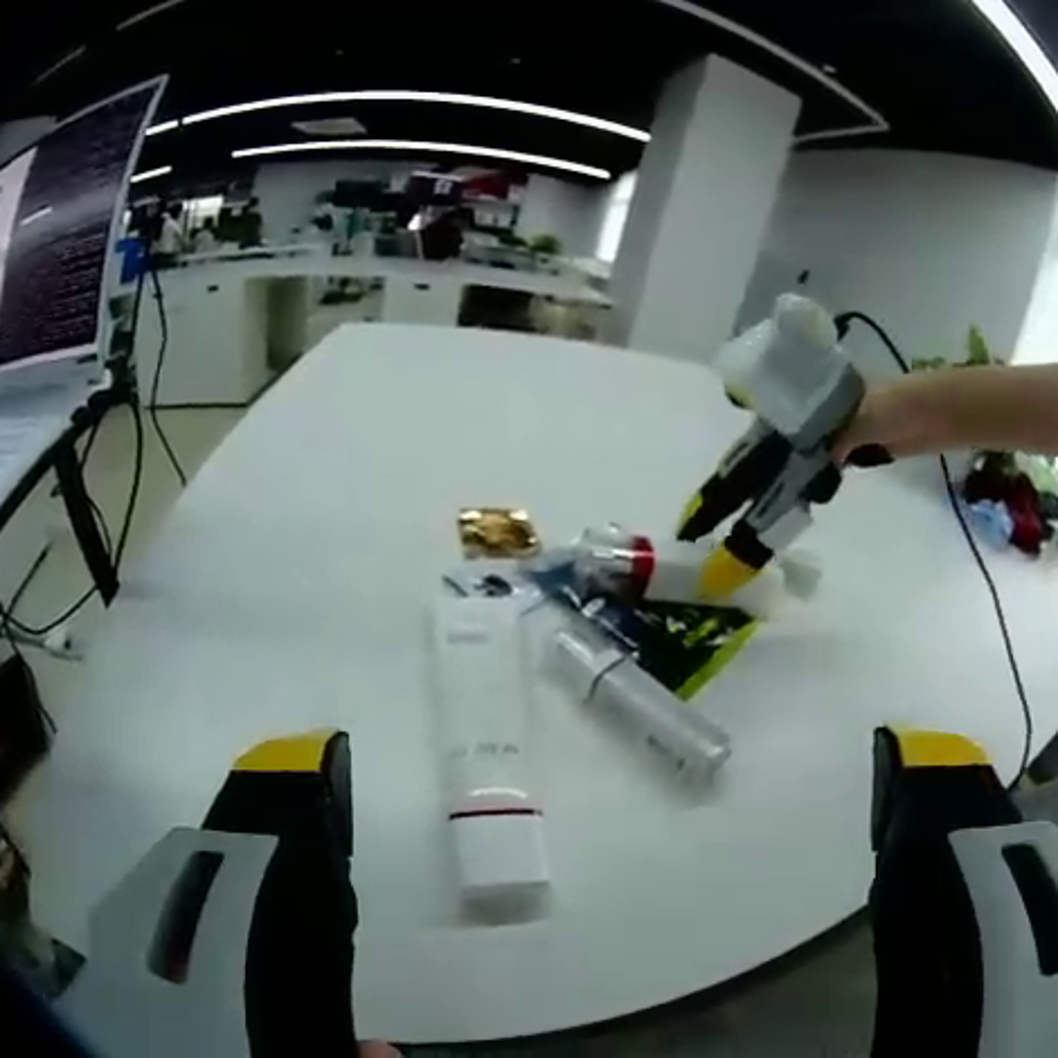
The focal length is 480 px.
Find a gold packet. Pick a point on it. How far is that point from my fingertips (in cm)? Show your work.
Where the fingertips would meet: at (588, 715), depth: about 12.4 cm
Gold packet: at (494, 530), depth: about 38.6 cm
Forward = object depth - fingertip depth = 38.6 - 12.4 = 26.2 cm
Right of the fingertips: about -8.2 cm
Down from the fingertips: about -5.2 cm
Total distance = sqrt(forward^2 + right^2 + down^2) = sqrt(26.2^2 + (-8.2)^2 + (-5.2)^2) = 27.9 cm
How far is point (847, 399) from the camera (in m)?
0.246
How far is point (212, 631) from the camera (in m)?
0.224
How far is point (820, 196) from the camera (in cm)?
247.2
